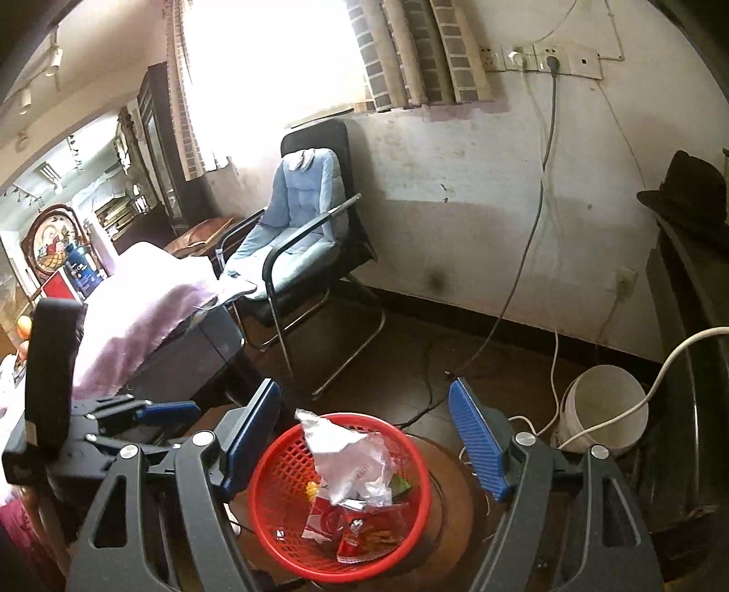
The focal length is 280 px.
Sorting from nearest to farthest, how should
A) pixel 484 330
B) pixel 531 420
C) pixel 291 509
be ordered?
pixel 291 509 < pixel 531 420 < pixel 484 330

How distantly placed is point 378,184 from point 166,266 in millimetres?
784

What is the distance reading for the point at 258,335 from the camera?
1410mm

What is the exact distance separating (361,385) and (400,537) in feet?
2.563

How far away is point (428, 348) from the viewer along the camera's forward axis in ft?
3.622

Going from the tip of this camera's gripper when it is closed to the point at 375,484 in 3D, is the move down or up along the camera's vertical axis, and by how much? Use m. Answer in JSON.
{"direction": "down", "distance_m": 0.165}

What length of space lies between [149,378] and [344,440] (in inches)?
9.52

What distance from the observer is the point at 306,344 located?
1.275m

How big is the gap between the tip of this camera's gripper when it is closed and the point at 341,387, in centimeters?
96.6

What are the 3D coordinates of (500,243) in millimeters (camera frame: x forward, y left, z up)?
(788, -420, 209)

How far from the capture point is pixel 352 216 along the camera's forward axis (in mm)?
897

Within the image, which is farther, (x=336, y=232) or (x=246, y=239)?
(x=246, y=239)

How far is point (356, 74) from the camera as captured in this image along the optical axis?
21.95 inches

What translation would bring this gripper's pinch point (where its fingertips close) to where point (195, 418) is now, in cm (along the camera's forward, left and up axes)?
(6.5, 14.7, -5.6)

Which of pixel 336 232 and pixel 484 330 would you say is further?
pixel 484 330

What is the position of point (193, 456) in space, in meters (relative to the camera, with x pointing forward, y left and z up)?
(0.063, 0.051, -0.043)

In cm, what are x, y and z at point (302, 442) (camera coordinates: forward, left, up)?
(32.8, 8.2, -17.1)

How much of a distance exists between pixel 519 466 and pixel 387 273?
114.0 centimetres

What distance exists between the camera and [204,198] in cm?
165.4

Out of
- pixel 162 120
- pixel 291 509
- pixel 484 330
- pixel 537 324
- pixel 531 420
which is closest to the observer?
pixel 291 509

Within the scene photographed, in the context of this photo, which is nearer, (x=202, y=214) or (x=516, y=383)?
(x=516, y=383)

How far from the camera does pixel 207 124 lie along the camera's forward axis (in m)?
1.048

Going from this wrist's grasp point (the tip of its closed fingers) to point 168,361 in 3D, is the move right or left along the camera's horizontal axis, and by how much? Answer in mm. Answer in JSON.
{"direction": "left", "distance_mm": 226}

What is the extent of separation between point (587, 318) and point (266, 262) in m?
1.010

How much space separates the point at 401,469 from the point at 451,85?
0.743 metres

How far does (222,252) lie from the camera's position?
3.417 feet

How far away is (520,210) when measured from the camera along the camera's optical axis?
0.679m
